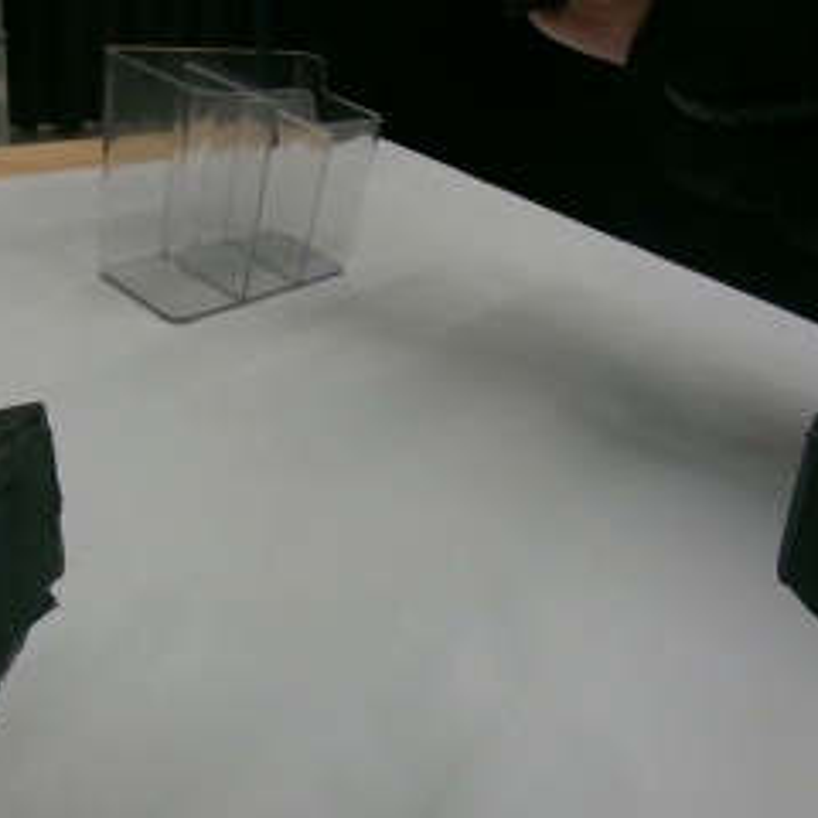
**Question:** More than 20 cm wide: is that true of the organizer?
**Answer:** No.

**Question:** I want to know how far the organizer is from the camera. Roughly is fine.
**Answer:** Approx. 30 cm.

